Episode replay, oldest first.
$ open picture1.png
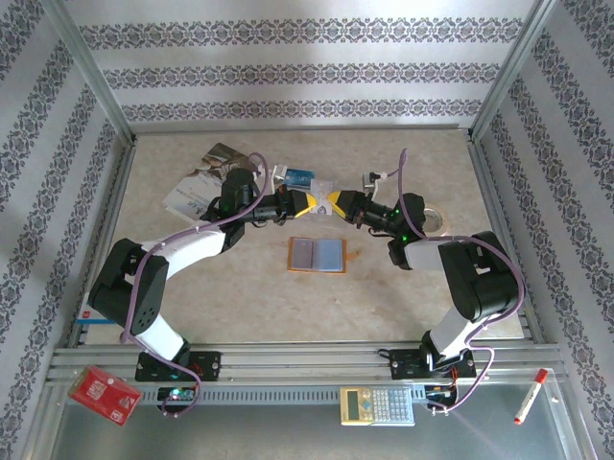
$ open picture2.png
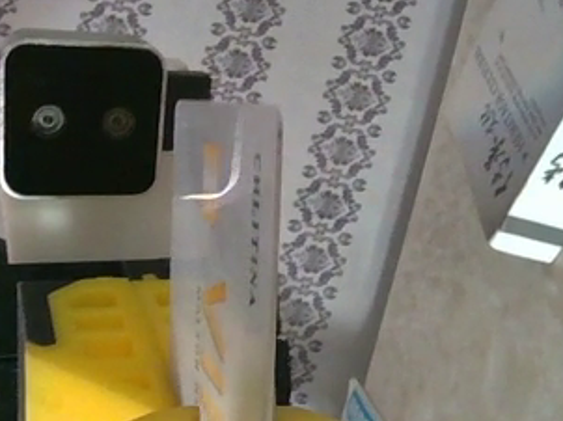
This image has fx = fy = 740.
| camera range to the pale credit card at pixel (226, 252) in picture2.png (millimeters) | 84 |
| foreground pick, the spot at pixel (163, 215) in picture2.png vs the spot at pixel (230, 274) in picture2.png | spot at pixel (230, 274) in picture2.png |
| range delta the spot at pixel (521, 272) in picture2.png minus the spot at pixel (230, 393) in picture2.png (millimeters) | 393 |
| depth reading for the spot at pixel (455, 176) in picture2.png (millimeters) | 633 |
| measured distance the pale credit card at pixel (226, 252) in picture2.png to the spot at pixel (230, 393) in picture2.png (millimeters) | 17 |
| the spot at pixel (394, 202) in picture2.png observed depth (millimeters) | 793 |
